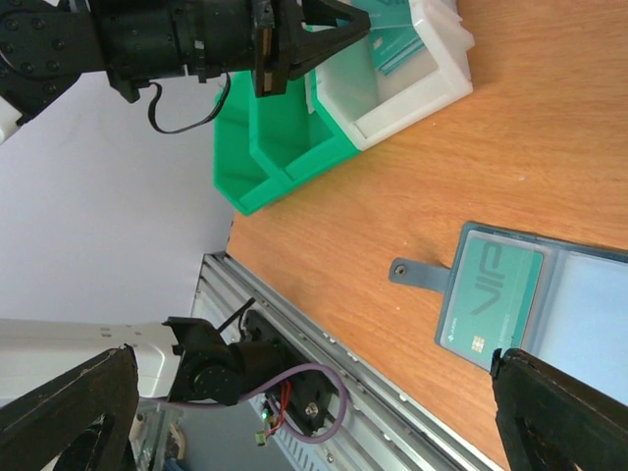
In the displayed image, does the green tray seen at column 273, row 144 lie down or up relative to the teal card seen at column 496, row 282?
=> Up.
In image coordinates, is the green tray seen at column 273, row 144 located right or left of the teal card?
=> Left.
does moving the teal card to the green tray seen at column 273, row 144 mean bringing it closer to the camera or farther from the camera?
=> Farther.
